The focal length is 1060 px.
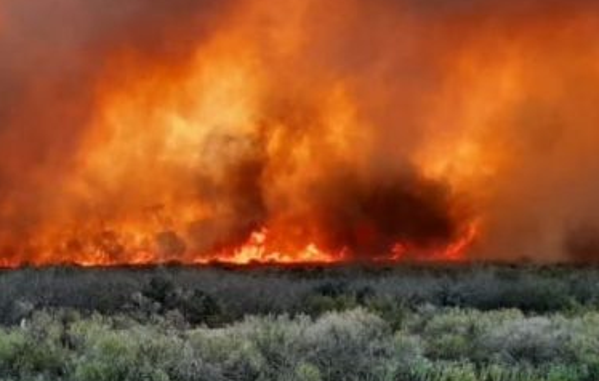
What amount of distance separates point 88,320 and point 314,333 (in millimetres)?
5844

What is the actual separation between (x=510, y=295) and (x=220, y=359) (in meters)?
19.6

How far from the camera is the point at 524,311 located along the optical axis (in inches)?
1133

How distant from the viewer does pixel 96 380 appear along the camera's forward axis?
13.1m

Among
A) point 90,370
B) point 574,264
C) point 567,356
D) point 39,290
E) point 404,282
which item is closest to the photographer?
point 90,370

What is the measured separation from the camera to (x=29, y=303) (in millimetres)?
24637

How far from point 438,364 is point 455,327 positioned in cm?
366

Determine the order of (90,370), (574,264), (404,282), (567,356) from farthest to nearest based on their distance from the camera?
1. (574,264)
2. (404,282)
3. (567,356)
4. (90,370)

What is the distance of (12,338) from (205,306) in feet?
36.9

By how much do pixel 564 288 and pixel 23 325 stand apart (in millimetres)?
19800

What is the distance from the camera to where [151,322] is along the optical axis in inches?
810

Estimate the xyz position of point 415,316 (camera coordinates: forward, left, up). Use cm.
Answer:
(2174, -241, -261)

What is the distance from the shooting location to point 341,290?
32133 millimetres

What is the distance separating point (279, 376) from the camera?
13207mm

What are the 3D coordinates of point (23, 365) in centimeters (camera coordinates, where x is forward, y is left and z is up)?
(1410, 362, -231)

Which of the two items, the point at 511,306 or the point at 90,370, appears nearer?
the point at 90,370

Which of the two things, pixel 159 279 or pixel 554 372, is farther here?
pixel 159 279

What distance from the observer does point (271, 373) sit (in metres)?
13.4

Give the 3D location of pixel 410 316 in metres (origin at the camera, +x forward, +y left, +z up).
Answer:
(22.10, -2.34, -2.65)

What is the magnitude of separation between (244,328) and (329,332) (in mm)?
1777

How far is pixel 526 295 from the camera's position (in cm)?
3154

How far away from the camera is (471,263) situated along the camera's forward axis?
45.6m

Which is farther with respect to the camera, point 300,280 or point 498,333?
point 300,280
